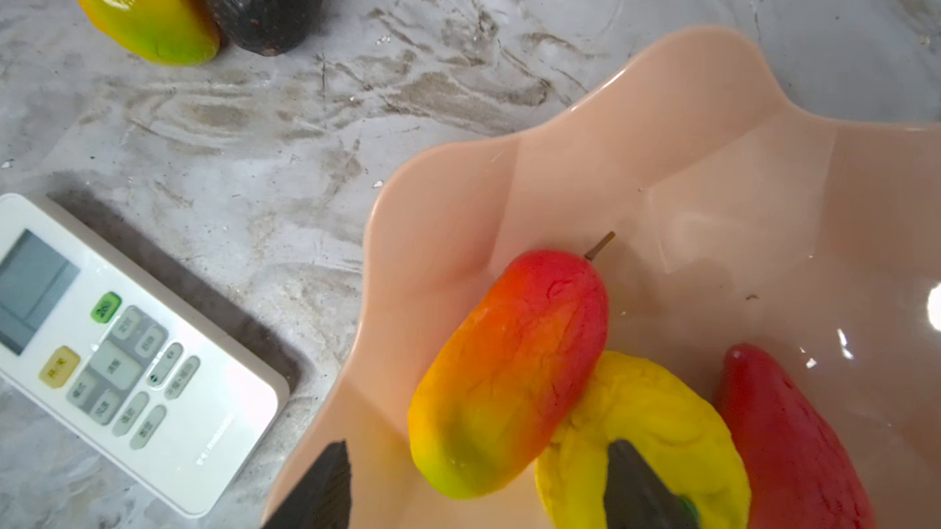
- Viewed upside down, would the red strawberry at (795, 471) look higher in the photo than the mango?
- Yes
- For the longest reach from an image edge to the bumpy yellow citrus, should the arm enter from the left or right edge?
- Left
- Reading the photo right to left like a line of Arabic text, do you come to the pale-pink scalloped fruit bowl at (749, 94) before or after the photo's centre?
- Before
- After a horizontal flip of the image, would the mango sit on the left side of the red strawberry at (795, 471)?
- No
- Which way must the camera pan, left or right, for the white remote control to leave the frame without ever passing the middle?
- Right
